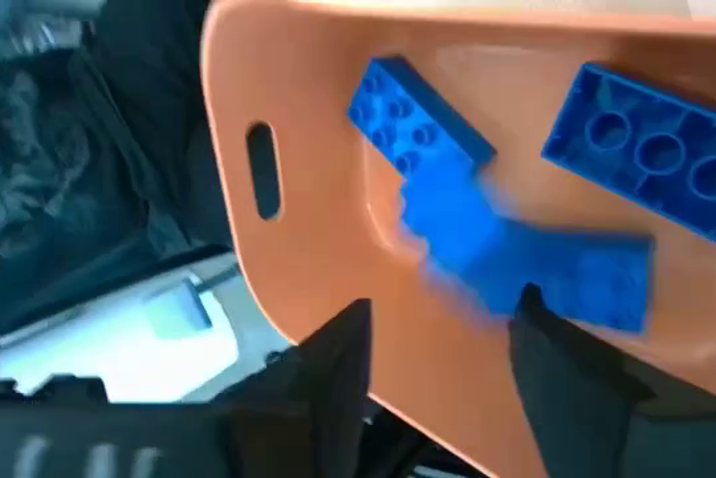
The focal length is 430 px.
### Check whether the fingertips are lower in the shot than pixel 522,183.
Yes.

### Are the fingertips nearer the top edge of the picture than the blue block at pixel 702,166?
No.

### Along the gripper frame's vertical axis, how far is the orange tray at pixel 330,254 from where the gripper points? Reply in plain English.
You'd move 3.0cm down.

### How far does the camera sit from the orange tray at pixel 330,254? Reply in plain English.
I'd say 22.6cm.

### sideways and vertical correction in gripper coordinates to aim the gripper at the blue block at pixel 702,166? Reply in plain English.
It's 7.4cm right and 3.4cm up in the gripper's frame.

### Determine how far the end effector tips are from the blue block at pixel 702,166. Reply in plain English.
My estimate: 8.4cm.

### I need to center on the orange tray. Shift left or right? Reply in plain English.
Pretty sure it's left.

